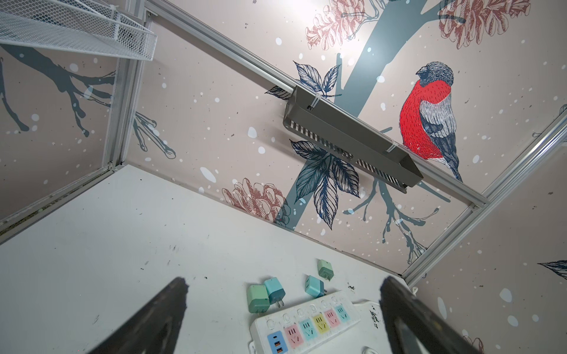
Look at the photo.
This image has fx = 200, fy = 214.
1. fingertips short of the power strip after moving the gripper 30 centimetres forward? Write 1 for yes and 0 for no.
0
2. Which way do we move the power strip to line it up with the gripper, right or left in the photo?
left
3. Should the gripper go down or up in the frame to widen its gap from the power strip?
up
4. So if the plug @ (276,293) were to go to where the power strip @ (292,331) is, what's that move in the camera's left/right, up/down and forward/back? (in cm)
right by 3.4 centimetres, down by 4.0 centimetres and back by 5.8 centimetres
